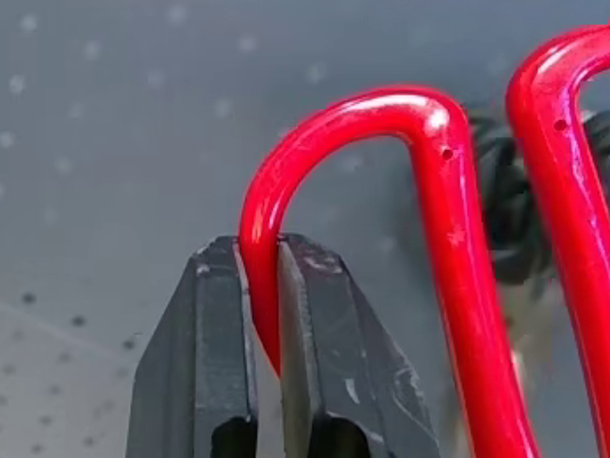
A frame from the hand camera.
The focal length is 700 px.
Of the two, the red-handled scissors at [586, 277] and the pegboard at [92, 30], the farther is the pegboard.
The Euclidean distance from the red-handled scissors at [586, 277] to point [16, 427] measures 30 cm.
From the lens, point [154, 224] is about 26 cm away.
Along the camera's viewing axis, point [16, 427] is 33 cm out.
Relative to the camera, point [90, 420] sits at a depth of 32 cm.
